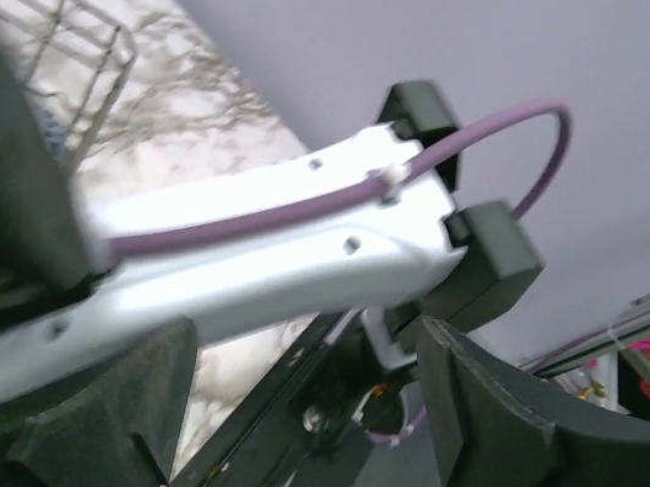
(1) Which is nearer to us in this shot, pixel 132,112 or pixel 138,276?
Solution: pixel 138,276
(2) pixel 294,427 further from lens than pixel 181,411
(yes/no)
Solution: yes
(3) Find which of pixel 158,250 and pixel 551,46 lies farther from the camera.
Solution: pixel 551,46
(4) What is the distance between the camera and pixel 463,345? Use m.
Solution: 0.115 m
